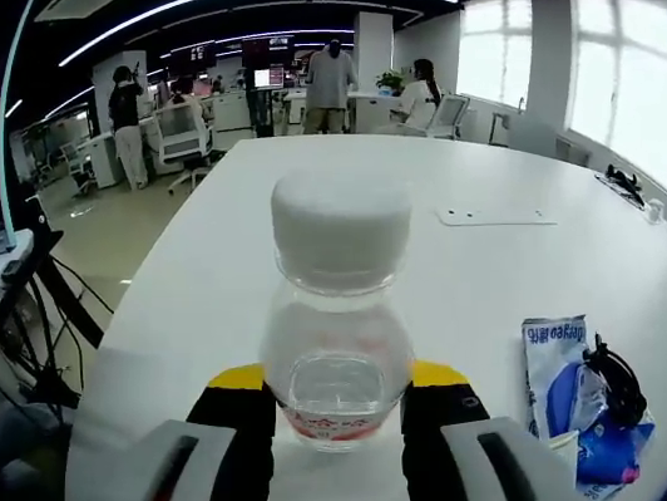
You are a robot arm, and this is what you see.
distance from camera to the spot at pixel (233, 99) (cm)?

335.0 centimeters

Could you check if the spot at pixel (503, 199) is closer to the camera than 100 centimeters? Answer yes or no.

Yes

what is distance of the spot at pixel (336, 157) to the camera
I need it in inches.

25.1 inches

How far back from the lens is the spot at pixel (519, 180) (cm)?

58.6 centimeters

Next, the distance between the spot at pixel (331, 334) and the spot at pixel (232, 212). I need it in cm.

39.3 centimeters

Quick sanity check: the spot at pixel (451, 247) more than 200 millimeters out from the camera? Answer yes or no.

Yes

